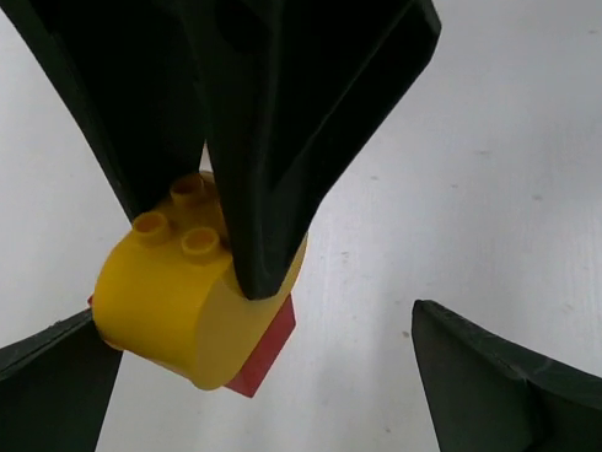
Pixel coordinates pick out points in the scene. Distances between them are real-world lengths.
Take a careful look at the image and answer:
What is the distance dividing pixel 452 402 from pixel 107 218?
391 mm

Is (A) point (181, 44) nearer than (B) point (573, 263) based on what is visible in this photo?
Yes

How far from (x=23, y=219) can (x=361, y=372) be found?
35.0 centimetres

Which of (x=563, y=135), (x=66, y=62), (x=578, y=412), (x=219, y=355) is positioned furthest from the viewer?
(x=563, y=135)

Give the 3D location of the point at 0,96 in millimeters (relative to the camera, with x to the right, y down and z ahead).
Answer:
(-323, -139, 511)

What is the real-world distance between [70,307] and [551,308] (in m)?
0.391

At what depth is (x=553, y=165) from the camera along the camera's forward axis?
375 millimetres

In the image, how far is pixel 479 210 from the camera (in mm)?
375

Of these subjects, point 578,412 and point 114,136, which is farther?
point 114,136

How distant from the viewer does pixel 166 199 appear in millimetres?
134

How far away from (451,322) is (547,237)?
0.918 feet

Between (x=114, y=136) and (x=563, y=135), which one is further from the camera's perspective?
(x=563, y=135)

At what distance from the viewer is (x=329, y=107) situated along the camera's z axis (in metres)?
0.104

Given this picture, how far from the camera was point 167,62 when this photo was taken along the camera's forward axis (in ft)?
0.399

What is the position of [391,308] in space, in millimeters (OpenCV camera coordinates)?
(68, 63, 363)

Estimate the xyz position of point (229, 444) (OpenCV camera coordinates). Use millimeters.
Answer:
(-55, 167, 354)

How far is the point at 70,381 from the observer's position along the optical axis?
11.0 centimetres

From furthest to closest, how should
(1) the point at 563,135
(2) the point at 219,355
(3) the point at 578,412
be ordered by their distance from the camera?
(1) the point at 563,135
(2) the point at 219,355
(3) the point at 578,412

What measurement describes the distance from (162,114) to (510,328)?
0.997 ft

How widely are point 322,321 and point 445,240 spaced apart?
11.3cm

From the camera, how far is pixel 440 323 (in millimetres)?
124

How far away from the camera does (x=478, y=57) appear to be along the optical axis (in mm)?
416

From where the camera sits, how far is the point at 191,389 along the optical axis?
1.223 feet
